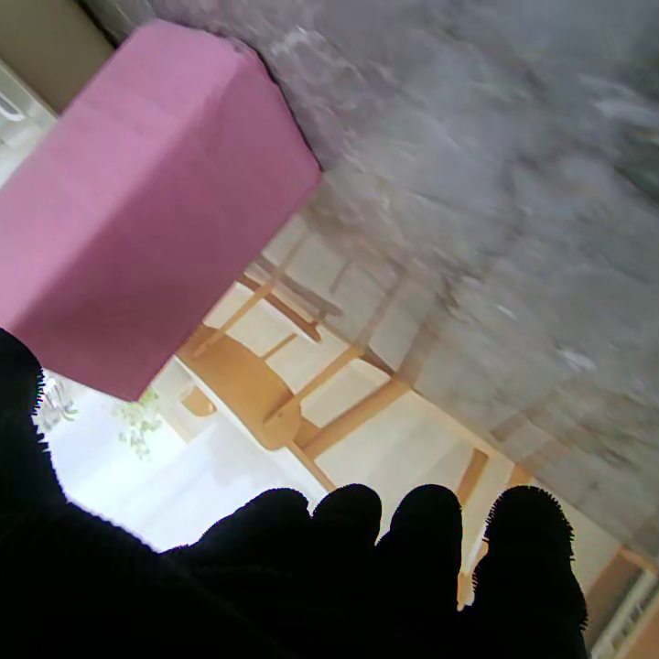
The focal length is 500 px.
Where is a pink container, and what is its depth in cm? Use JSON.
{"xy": [113, 241], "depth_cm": 13.4}
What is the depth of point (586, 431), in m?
0.203
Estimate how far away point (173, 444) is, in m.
0.461
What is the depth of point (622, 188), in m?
0.085
